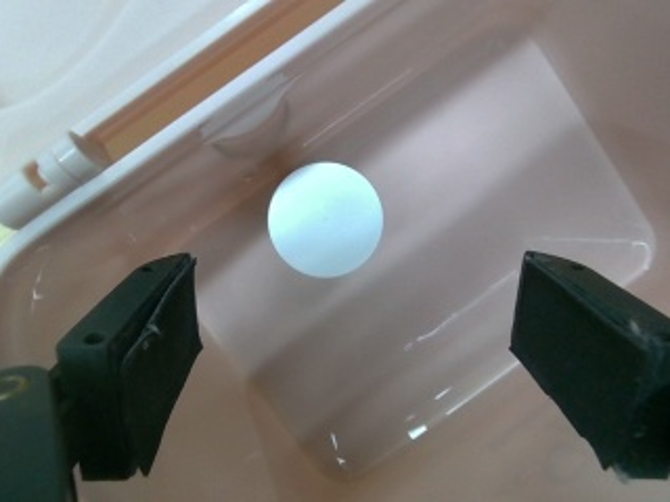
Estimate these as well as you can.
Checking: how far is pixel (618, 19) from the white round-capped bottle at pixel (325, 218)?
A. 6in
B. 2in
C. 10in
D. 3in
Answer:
A
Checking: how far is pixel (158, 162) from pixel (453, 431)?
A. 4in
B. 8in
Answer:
B
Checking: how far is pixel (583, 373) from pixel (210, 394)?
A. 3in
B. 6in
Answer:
B
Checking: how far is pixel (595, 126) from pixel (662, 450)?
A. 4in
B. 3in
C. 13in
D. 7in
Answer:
D
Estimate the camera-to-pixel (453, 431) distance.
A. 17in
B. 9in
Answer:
B
